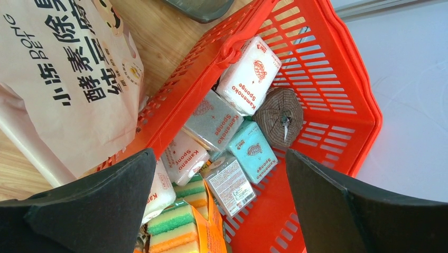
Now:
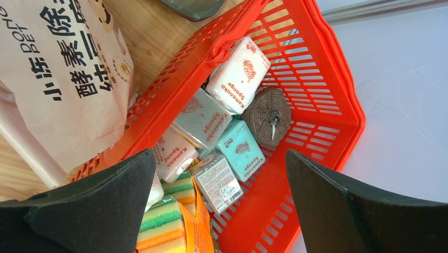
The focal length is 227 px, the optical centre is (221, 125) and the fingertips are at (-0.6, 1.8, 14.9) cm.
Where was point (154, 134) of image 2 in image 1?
[165, 137]
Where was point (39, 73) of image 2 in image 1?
[48, 79]
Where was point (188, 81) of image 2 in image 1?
[199, 83]
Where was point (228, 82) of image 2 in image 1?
[239, 83]
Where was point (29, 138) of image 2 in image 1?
[39, 144]
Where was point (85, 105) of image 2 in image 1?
[94, 109]
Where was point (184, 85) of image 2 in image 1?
[194, 87]
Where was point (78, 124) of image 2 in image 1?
[88, 128]
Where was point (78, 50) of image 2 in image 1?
[84, 55]
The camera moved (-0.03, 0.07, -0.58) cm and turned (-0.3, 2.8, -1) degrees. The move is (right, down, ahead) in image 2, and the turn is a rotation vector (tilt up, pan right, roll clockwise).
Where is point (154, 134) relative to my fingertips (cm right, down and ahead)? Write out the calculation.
In image 1: (165, 137)
Lens distortion: small
Without the rotation = (165, 137) rotated by (0.3, -2.8, 1) degrees = (153, 135)
Shift in x = 153 − 154 = -1 px, too small to triangulate
Estimated depth ≈ 20.8 cm
Right of the camera = (x − centre x) × depth ÷ focal length = (154 − 221) × 20.8 ÷ 227 = -6.1 cm
Down from the camera = (y − centre y) × depth ÷ focal length = (134 − 125) × 20.8 ÷ 227 = 0.8 cm
From the fingertips = (right, down, depth) − fingertips = (-6.1, 0.8, 20.8) − (-0.6, 1.8, 14.9) = (-5.5, -1.0, 5.9) cm
Between the fingers? no
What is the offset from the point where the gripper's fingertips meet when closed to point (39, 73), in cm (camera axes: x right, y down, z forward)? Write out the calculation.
In image 1: (48, 79)
Lens distortion: small
Without the rotation = (48, 79) rotated by (0.3, -2.8, 1) degrees = (30, 73)
Shift in x = 30 − 39 = -9 px, too small to triangulate
Estimated depth ≈ 15.9 cm
Right of the camera ≈ -12.9 cm
Down from the camera ≈ -3.7 cm
From the fingertips = (right, down, depth) − fingertips = (-12.9, -3.7, 15.9) − (-0.6, 1.8, 14.9) = (-12.3, -5.5, 1.0) cm
Between the fingers? no
